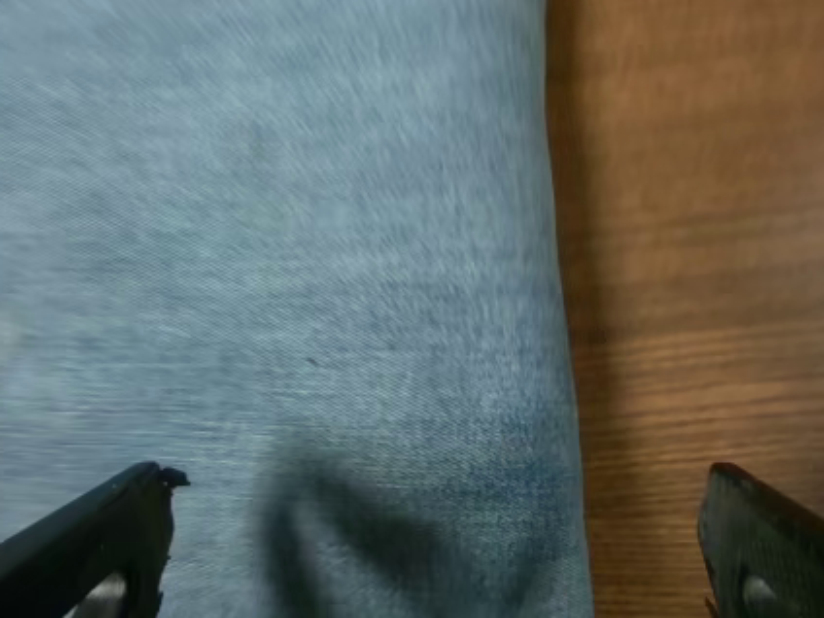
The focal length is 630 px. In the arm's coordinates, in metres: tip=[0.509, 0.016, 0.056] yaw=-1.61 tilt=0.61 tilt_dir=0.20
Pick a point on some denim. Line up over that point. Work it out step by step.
Denim: pixel (199, 259)
Going straight down, the gripper lands at: (457, 468)
Gap right in the image ≈ -0.055 m
Gap up in the image ≈ 0.040 m
Image right, in the arm's axes = (cos(yaw), sin(yaw)) = (cos(-1.61), sin(-1.61)) = (-0.039, -0.999)
Image up, in the arm's axes = (-sin(yaw), cos(yaw)) = (0.999, -0.039)
Move = gap right · image right + gap up · image up = -0.055 · (-0.039, -0.999) + 0.040 · (0.999, -0.039) = (0.042, 0.053) m
Target = tip + move = (0.509, 0.016) + (0.042, 0.053) = (0.551, 0.069) m
Distance to move = √(0.042² + 0.053²) = 0.068 m
Already lined up (within 0.02 m)? 0.068 ≥ 0.02, so no
